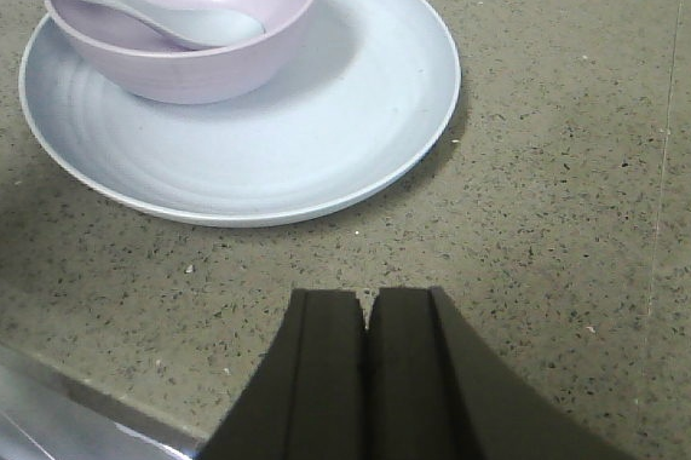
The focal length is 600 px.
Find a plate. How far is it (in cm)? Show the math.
Location: (309, 144)
Edge pixels: (47, 151), (454, 47)
Size in pixels = sqrt((454 - 47)**2 + (151 - 47)**2) = 420 px
Real size ~ 20.8 cm
Distance = focal length * real size / size in pixels = 600 * 20.8 / 420 = 29.7 cm
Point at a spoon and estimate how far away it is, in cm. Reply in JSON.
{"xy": [190, 28], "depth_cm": 34.2}
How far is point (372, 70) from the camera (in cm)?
34.9
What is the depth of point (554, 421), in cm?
7.1
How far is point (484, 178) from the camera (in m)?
0.310
